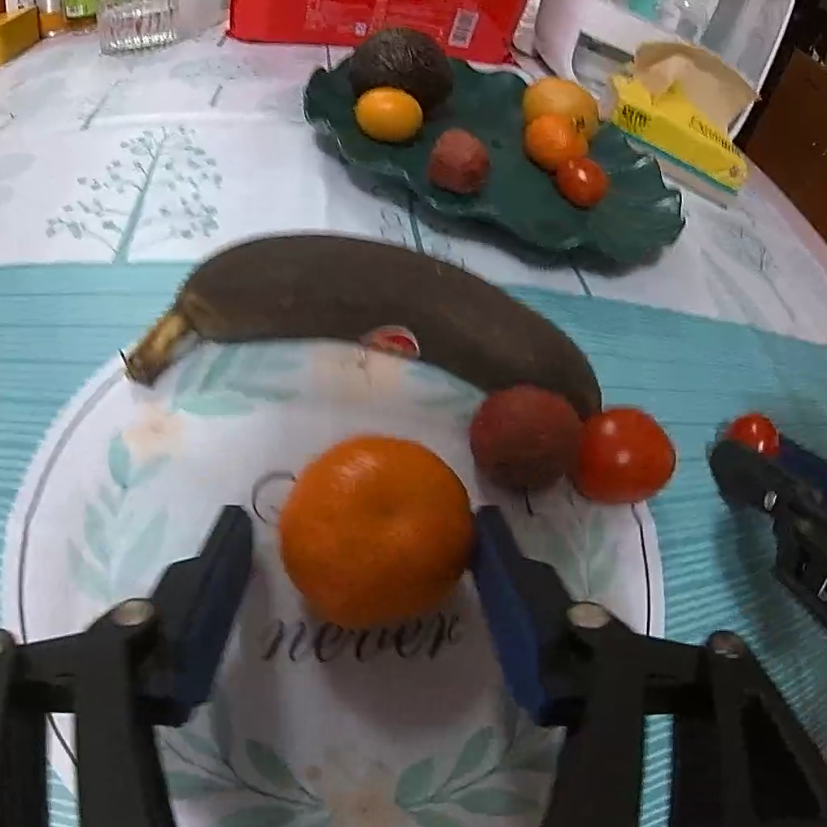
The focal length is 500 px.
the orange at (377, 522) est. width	4.2 centimetres
